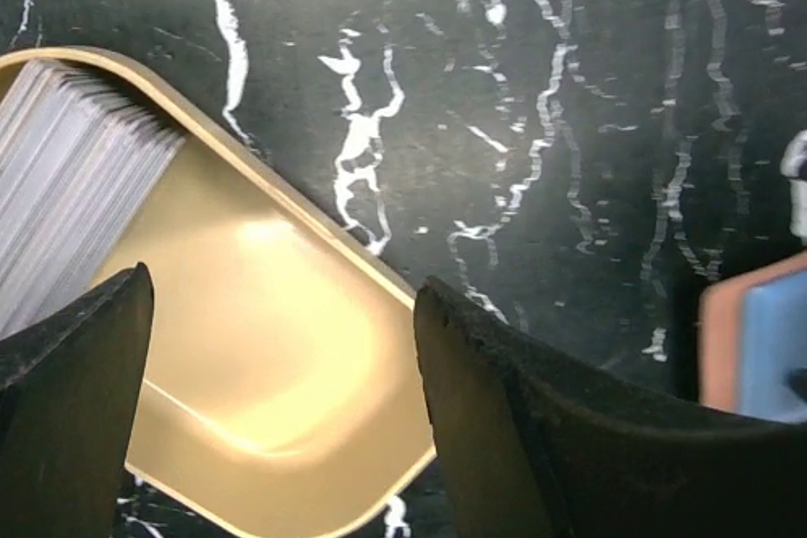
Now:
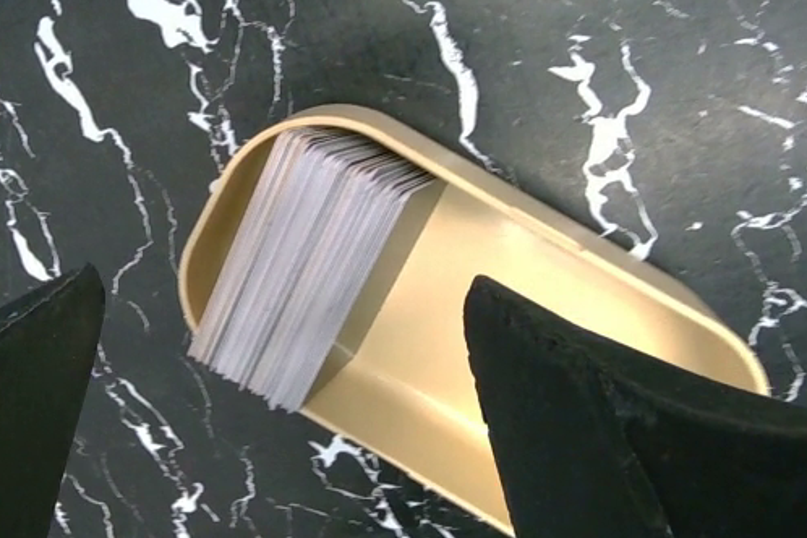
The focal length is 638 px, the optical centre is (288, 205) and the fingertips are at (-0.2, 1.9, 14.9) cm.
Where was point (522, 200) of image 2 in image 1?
[279, 182]
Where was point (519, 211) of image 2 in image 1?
[279, 192]
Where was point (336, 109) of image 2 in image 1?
[95, 50]
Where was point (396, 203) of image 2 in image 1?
[157, 162]
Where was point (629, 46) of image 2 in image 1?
[392, 50]
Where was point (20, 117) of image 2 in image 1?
out of view
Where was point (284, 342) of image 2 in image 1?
[2, 317]
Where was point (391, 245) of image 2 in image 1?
[141, 211]
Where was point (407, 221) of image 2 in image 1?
[160, 188]
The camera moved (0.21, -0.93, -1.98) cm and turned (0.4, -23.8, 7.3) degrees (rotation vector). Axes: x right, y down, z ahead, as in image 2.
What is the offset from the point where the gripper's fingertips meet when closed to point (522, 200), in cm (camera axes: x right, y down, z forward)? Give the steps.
In image 1: (279, 182)
Lens distortion: small
Without the rotation = (279, 182) rotated by (-0.4, 23.8, -7.3) degrees = (555, 168)
Parallax in x = 555 − 522 = 33 px
Pixels from centre = 555 − 288 = 267 px
Depth = (focal length × move right − pixels from centre × move ahead) ÷ parallax = (638 × 0.21 − 267 × (-1.98)) ÷ 33 = (133.98 − (-528.66)) ÷ 33 = 662.64 ÷ 33 = 20.1 cm
Right of the camera = (x − centre x) × depth ÷ focal length = (522 − 288) × 20.1 ÷ 638 = 7.4 cm
Down from the camera = (y − centre y) × depth ÷ focal length = (200 − 205) × 20.1 ÷ 638 = -0.2 cm
Offset = (right, down, depth) − fingertips = (7.4, -0.2, 20.1) − (-0.2, 1.9, 14.9) = (7.6, -2.1, 5.2) cm
Between the fingers? no
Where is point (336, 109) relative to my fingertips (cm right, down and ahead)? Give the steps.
In image 1: (95, 50)
Lens distortion: small
Without the rotation = (95, 50) rotated by (-0.4, 23.8, -7.3) degrees = (348, 69)
Parallax in y = 69 − 109 = -40 px
Pixels from centre = 69 − 205 = -136 px
Depth = (focal length × move down − pixels from centre × move ahead) ÷ parallax = (638 × (-0.93) − (-136) × (-1.98)) ÷ (-40) = (-593.34 − 269.28) ÷ (-40) = -862.62 ÷ (-40) = 21.6 cm
Right of the camera = (x − centre x) × depth ÷ focal length = (336 − 288) × 21.6 ÷ 638 = 1.6 cm
Down from the camera = (y − centre y) × depth ÷ focal length = (109 − 205) × 21.6 ÷ 638 = -3.3 cm
Offset = (right, down, depth) − fingertips = (1.6, -3.3, 21.6) − (-0.2, 1.9, 14.9) = (1.8, -5.2, 6.7) cm
Between the fingers? no
